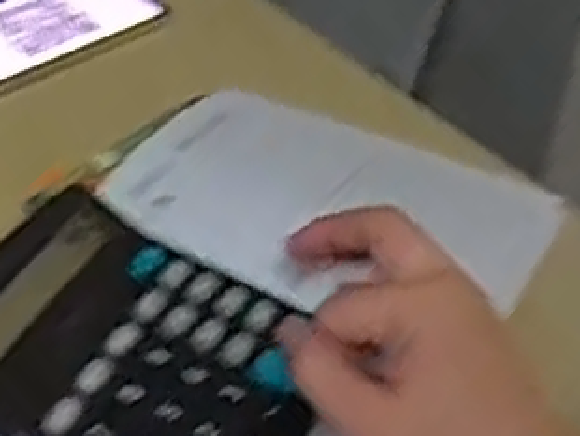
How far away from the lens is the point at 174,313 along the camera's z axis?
48.4 cm

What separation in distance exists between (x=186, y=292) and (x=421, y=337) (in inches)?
4.43

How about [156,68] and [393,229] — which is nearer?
[393,229]

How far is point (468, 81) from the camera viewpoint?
1407mm

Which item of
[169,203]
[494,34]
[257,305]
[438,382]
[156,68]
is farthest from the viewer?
[494,34]

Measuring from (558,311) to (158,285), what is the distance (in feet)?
0.654

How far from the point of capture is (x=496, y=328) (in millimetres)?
439

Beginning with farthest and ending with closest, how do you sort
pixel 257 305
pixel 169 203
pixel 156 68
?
1. pixel 156 68
2. pixel 169 203
3. pixel 257 305

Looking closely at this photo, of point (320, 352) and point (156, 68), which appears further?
point (156, 68)

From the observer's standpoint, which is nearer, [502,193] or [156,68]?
[502,193]

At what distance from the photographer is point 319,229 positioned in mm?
479

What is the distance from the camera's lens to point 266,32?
0.687 meters

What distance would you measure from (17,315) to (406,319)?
0.495 feet

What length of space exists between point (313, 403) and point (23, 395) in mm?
110

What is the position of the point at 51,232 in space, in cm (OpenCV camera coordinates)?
(-9.9, 0.6, 48.4)

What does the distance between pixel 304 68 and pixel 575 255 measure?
21.5cm

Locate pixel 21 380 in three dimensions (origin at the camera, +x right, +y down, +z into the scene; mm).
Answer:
(-102, 62, 445)

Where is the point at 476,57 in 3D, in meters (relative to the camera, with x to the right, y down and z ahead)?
(0.223, -0.193, 1.366)

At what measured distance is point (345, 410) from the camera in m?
0.428

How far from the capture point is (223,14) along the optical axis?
27.19 inches

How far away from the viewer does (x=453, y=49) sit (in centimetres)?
139.9

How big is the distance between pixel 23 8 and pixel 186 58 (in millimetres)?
98

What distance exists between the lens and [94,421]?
0.442 meters
